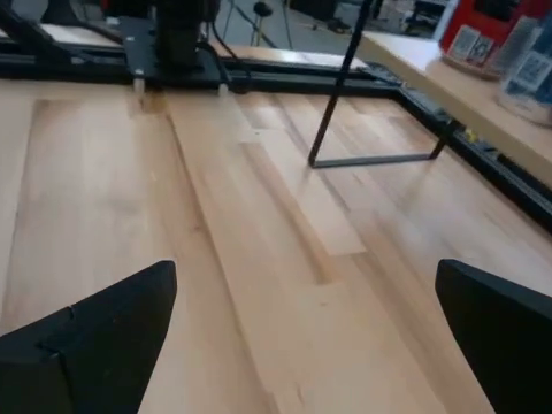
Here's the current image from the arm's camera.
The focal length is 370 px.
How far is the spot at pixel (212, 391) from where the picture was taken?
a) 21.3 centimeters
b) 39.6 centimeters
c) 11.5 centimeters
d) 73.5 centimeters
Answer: a) 21.3 centimeters
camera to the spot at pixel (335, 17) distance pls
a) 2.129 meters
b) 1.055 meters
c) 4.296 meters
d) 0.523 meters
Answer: c) 4.296 meters
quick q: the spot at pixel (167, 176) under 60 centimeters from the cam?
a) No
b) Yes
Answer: b) Yes
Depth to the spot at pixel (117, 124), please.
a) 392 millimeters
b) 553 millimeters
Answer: a) 392 millimeters
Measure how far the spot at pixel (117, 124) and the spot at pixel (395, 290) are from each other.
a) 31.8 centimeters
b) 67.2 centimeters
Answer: a) 31.8 centimeters
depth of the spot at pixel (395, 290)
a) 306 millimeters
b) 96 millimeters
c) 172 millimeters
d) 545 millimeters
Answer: a) 306 millimeters
